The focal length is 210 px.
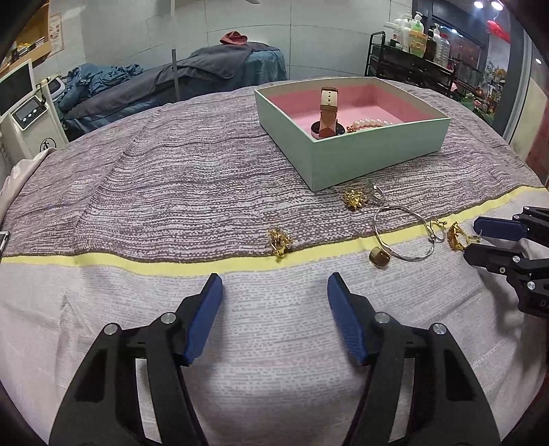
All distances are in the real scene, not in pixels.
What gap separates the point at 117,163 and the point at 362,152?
277 mm

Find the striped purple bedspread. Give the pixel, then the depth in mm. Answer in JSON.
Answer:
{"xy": [172, 178], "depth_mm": 189}

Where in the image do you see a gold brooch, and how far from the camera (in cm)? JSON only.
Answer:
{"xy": [354, 199], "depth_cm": 15.8}

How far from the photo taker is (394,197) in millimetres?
160

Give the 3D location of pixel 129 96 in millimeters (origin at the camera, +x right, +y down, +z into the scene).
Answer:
(-721, -624, 729)

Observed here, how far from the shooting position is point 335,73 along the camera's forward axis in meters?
1.056

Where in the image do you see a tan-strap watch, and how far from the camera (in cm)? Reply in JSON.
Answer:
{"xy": [328, 110], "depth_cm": 18.1}

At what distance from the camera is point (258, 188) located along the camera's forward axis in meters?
0.180

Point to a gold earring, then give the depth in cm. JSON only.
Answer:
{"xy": [280, 240], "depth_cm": 14.3}

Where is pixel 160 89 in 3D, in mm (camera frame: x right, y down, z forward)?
(-484, -564, 671)

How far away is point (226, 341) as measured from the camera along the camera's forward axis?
99 mm

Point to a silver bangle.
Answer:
[405,237]

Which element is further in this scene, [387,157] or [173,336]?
[387,157]

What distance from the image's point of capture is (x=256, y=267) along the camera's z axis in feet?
0.430

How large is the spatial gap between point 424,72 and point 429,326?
3.149 ft

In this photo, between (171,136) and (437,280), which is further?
(171,136)

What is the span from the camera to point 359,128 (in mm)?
232

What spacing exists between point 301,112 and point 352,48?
117.8 cm

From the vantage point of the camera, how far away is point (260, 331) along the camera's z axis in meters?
0.103

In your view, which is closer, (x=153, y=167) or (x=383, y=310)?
(x=383, y=310)

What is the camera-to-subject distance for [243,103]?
0.310 m

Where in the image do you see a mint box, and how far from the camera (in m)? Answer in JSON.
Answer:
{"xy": [377, 156], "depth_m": 0.165}

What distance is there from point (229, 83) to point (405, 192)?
0.784 metres
